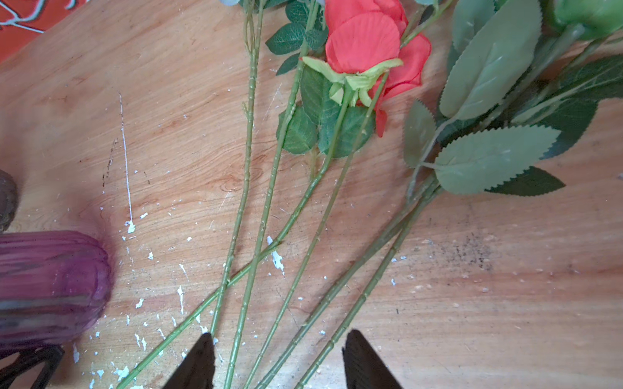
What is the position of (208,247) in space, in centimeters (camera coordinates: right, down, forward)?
(-9.8, 4.7, 23.2)

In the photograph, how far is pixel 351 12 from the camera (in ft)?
0.60

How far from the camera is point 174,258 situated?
0.24 metres

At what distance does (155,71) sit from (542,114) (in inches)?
14.16

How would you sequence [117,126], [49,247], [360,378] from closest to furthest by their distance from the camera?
[360,378] → [49,247] → [117,126]

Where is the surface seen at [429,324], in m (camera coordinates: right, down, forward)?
(0.075, 0.080, 0.178)

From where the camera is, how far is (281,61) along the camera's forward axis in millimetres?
250

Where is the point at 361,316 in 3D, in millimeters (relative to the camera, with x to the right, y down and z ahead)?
(34, 82, 189)

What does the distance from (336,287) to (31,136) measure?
503 mm

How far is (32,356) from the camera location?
0.21m

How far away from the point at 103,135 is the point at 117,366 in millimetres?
253

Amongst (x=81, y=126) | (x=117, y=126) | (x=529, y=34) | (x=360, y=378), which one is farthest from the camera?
(x=81, y=126)

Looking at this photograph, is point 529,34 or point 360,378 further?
point 529,34

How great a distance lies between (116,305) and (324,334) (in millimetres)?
221

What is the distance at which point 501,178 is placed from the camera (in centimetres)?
15.4

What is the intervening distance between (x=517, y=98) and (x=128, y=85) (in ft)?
1.27

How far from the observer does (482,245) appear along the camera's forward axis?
180mm

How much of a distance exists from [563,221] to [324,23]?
208 mm

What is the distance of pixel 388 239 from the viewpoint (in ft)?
0.61

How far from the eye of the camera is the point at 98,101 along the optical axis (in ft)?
1.04

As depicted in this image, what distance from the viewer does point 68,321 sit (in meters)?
0.22

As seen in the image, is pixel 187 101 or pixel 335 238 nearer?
pixel 335 238

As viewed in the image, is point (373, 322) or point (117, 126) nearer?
point (373, 322)
